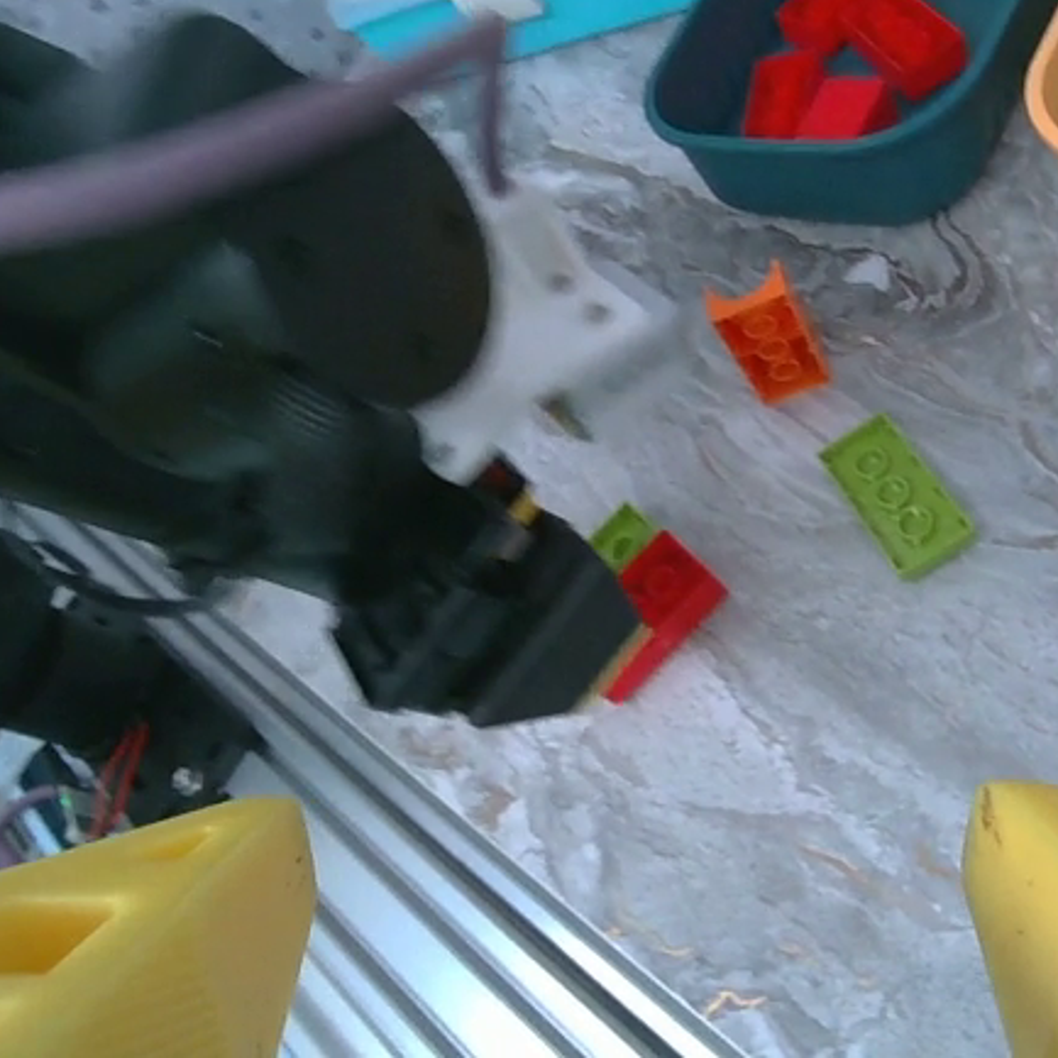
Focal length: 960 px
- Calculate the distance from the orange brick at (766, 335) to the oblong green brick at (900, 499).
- Approx. 84 millimetres.
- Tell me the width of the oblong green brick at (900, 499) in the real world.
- Approx. 32 millimetres.
